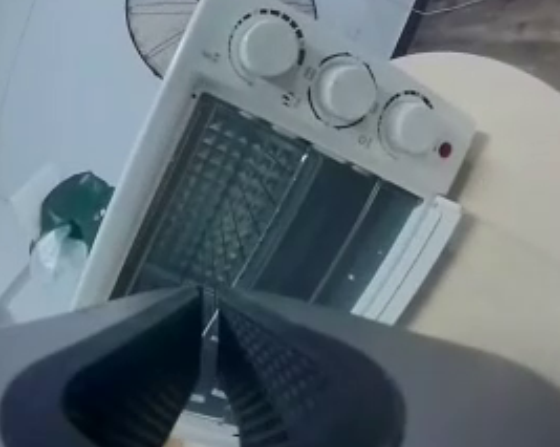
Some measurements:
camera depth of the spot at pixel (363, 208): 344 mm.
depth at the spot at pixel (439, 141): 256 mm.
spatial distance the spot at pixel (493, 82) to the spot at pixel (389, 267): 206 mm.
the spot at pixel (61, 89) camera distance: 1412 mm.
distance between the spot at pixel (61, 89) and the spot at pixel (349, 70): 1875 mm.
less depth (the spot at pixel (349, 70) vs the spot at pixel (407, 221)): The spot at pixel (349, 70).
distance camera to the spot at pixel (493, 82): 277 mm.
